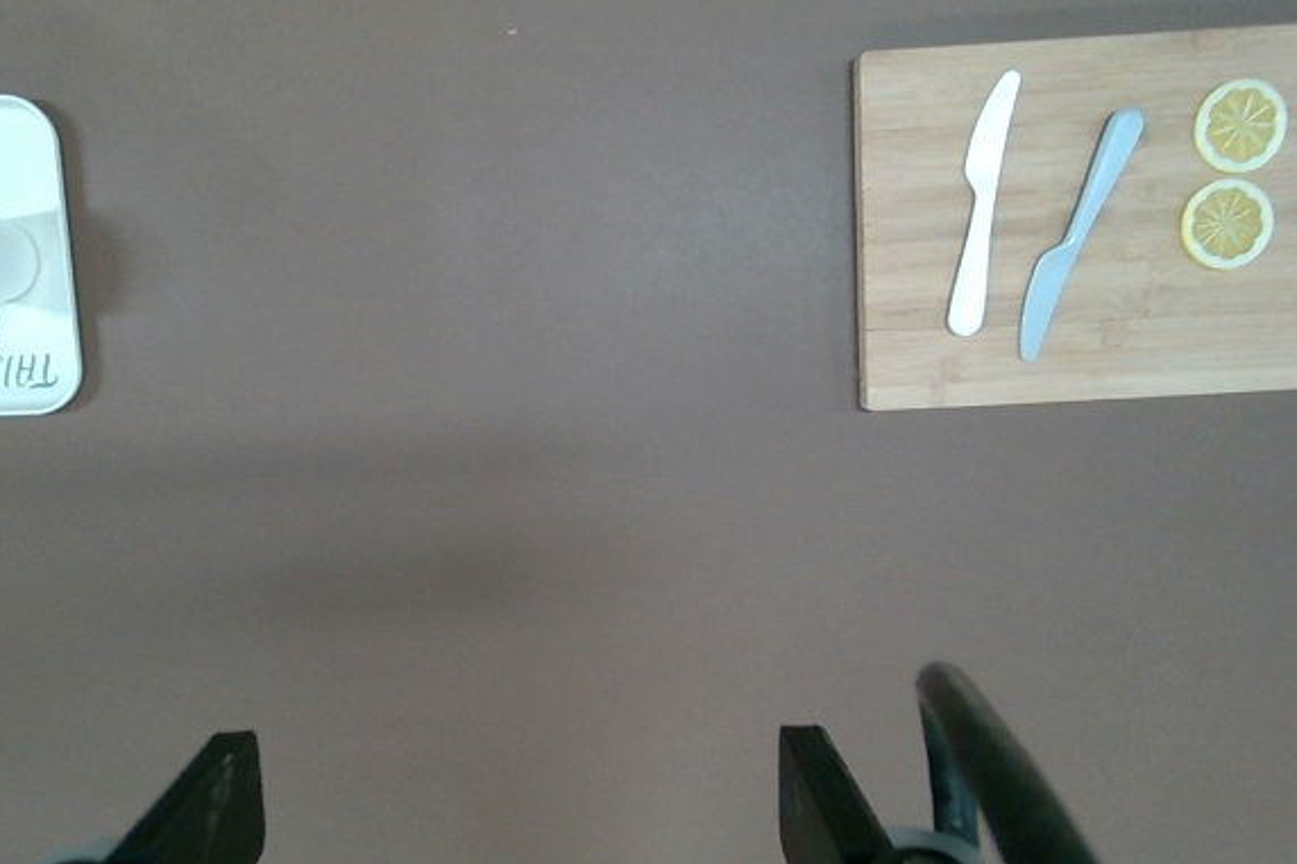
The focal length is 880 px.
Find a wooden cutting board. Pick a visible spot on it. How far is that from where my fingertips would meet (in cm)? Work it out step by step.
Where the fingertips would meet: pixel (519, 740), depth ~ 16.4 cm
Wooden cutting board: pixel (1148, 320), depth ~ 59.2 cm
Ahead = object depth - fingertip depth = 59.2 - 16.4 = 42.8 cm
Right of the fingertips ~ 40.0 cm
Down from the fingertips ~ -12.8 cm
Distance = sqrt(ahead**2 + right**2 + down**2) = sqrt(42.8**2 + 40.0**2 + (-12.8)**2) = 60.0 cm
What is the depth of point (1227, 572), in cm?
62.0
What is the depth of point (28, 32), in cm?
59.9
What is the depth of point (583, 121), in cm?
59.6
